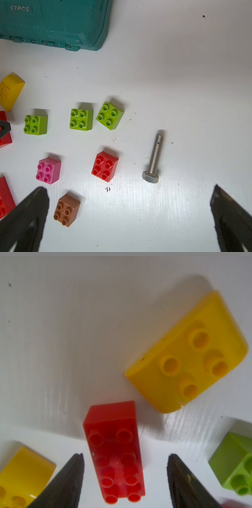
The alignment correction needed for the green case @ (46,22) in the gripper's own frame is 131 mm left and 78 mm up.
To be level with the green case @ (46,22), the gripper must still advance 223 mm.
